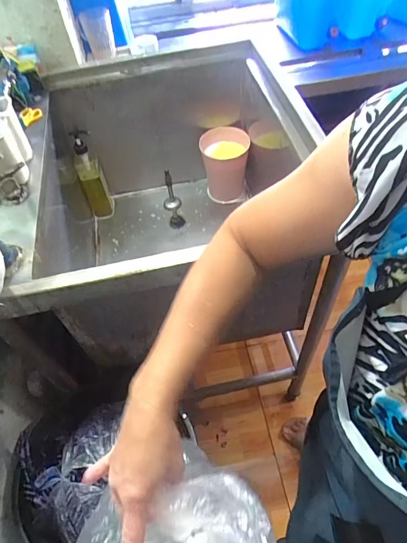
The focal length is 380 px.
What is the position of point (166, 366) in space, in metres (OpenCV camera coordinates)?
(-0.037, 0.094, 0.380)

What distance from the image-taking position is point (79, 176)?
3.887 ft

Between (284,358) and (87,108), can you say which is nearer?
(87,108)

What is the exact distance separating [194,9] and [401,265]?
2.301 metres

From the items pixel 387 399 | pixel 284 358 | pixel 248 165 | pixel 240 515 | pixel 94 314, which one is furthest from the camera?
pixel 284 358

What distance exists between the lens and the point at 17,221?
2.326 ft

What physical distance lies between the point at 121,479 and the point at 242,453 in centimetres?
102.0

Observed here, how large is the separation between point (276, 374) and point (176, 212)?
614 mm

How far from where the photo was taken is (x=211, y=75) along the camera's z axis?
1110 millimetres

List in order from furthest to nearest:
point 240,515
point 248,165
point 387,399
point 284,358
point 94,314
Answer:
point 284,358 > point 248,165 > point 94,314 > point 240,515 > point 387,399

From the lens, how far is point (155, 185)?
4.617ft

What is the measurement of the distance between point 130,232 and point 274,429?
33.46 inches

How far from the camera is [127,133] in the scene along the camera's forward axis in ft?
4.032

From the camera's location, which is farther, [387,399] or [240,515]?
[240,515]

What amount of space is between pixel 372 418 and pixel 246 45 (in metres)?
1.079

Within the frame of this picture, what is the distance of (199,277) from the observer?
405mm

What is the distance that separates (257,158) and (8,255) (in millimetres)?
764

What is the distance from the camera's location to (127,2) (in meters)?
2.031

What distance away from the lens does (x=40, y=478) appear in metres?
0.740

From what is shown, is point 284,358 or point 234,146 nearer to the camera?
point 234,146

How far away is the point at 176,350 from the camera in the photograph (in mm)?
384

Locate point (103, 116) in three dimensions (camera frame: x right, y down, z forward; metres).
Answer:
(-0.298, -0.462, 1.140)

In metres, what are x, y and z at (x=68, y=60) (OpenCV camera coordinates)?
(-0.380, -0.595, 1.079)
